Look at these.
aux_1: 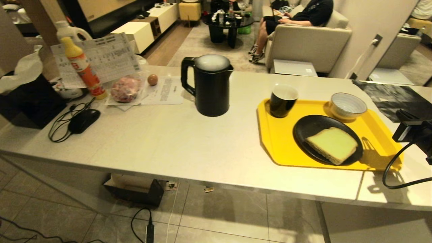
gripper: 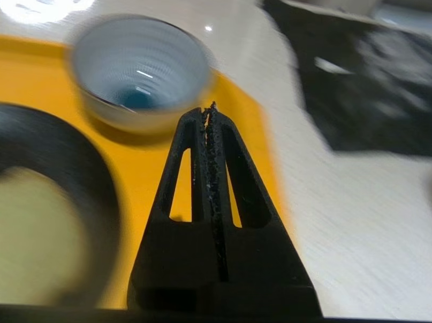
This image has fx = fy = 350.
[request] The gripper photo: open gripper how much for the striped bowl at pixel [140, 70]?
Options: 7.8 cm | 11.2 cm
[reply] 11.2 cm
